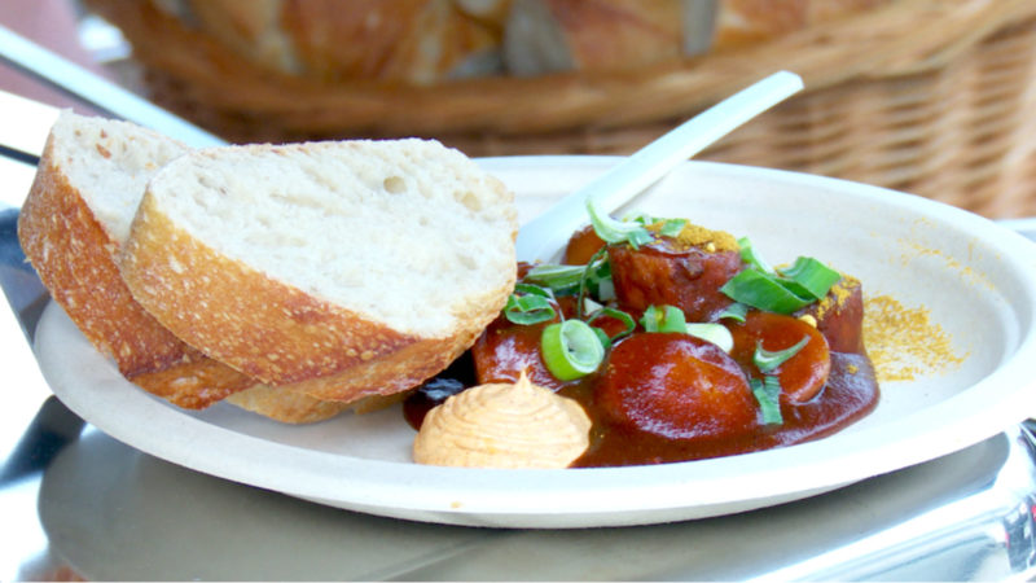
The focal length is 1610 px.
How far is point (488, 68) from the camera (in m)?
0.61
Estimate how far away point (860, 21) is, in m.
0.57
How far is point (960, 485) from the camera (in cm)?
34.0
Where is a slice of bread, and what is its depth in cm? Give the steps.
Location: (324, 259)
Endpoints: (126, 255), (514, 263)
Size in the image = √((514 - 126)² + (263 - 255)²) = 388 px
Actual size ≈ 8.8 cm
Distance from the camera = focal length · actual size / size in the image = 1610 · 8.8 / 388 = 36.5 cm
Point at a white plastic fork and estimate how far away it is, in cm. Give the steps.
Location: (652, 165)
Endpoints: (517, 250), (794, 74)
Size in the image = √((794 - 517)² + (250 - 74)²) = 328 px
Actual size ≈ 9.4 cm
Distance from the camera = focal length · actual size / size in the image = 1610 · 9.4 / 328 = 46.1 cm
